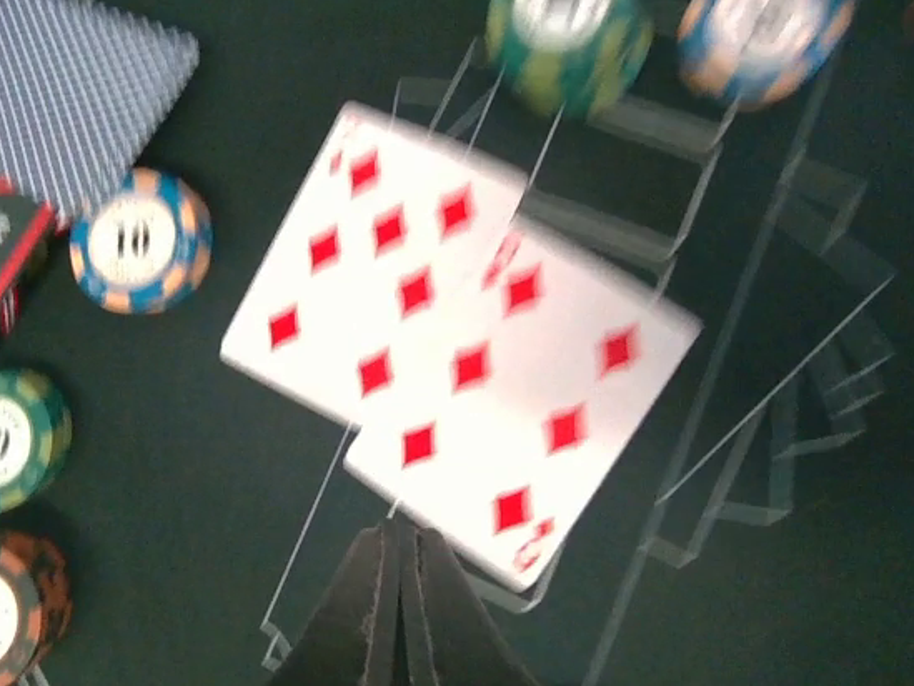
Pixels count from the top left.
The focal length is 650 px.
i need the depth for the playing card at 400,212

Maybe 19.4 centimeters.

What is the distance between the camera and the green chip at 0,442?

Estimated at 19.2 centimeters.

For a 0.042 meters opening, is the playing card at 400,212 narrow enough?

Nope.

